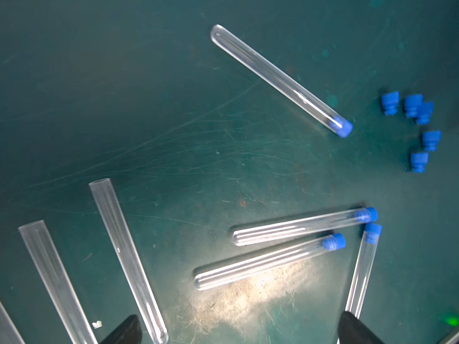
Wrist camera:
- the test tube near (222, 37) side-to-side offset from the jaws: Left by 0.016 meters.
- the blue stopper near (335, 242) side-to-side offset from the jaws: Right by 0.100 meters.
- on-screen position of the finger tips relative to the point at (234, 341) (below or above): Above.
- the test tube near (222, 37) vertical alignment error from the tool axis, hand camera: Up by 0.116 meters.
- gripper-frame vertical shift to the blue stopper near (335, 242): Down by 0.060 meters.
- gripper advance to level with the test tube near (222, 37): 0.173 meters.
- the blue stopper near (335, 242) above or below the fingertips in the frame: Above.
